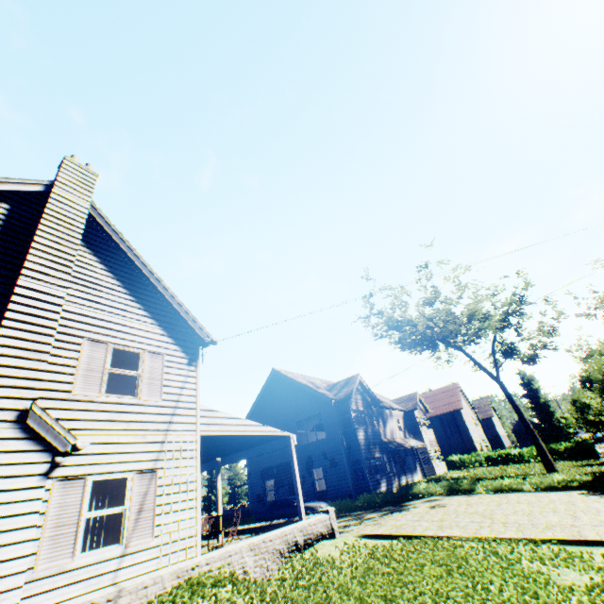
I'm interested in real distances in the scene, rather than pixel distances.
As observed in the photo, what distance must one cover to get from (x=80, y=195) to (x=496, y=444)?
76.8 m

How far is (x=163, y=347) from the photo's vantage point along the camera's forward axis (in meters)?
10.4

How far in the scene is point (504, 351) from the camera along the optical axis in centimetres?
2719

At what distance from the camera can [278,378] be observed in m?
28.2

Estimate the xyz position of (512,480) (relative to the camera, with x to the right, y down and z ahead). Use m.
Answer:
(12.11, 10.27, 17.34)

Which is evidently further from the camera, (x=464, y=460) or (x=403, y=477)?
(x=464, y=460)

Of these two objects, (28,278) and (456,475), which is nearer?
(28,278)

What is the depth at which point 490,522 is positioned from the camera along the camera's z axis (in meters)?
11.3

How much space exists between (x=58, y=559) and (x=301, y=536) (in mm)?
7761

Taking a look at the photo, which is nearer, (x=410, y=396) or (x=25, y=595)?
(x=25, y=595)

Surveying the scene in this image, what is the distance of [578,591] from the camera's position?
603 centimetres

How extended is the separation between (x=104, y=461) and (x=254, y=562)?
18.3 ft

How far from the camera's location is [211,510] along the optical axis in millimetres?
56906

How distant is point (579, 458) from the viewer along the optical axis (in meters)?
32.1

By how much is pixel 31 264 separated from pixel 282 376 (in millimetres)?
21571

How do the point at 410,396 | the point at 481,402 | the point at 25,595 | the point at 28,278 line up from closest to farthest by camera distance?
the point at 25,595, the point at 28,278, the point at 410,396, the point at 481,402

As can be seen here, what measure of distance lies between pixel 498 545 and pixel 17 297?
1474 cm

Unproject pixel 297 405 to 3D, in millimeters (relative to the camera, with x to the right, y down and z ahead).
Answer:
(-364, 8865, 25906)

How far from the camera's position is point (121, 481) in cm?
796

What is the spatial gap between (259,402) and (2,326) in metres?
23.8

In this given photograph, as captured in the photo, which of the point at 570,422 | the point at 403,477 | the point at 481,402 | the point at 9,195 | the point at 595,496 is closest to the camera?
the point at 9,195

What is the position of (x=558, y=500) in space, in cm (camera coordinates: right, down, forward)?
(1152, 893, 1358)

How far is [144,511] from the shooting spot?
780 cm
